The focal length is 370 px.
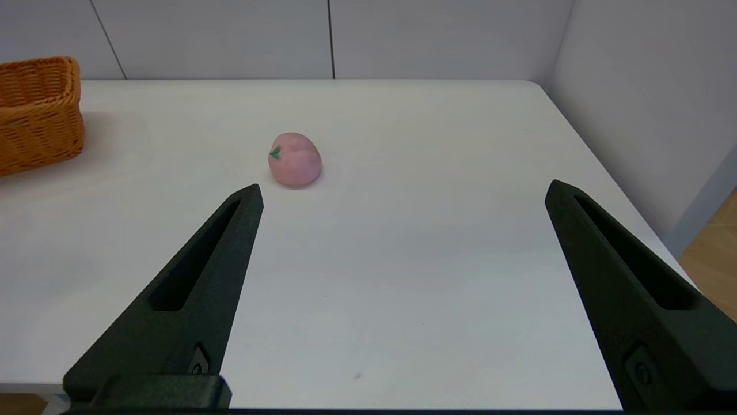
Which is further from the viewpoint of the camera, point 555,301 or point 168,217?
point 168,217

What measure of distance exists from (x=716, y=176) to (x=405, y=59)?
466mm

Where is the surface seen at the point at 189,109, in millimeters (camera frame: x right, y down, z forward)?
(-291, -163, 597)

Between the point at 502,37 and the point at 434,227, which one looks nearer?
the point at 434,227

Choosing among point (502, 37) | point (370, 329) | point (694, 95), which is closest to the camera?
point (370, 329)

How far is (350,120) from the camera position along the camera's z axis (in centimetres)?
55.4

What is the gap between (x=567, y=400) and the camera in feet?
0.79

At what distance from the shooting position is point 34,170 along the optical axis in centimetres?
46.6

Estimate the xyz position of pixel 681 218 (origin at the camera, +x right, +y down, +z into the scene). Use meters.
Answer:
(0.314, 0.009, 0.371)

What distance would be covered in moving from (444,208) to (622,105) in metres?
0.28

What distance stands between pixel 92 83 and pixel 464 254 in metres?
0.75

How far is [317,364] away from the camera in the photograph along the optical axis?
0.863 ft

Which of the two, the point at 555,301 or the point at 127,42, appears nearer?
the point at 555,301

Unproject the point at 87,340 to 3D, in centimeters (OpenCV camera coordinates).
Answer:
(-21.4, 9.9, 28.0)

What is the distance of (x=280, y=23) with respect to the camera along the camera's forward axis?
62.1 cm

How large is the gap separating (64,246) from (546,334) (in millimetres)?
442

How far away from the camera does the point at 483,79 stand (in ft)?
2.20

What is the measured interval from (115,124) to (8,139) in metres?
0.15

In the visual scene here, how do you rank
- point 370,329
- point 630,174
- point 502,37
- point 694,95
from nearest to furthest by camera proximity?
1. point 370,329
2. point 694,95
3. point 630,174
4. point 502,37

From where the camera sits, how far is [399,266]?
0.33 meters

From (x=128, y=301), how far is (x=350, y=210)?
216mm

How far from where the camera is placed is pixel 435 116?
1.846 ft

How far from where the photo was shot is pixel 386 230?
1.208 feet
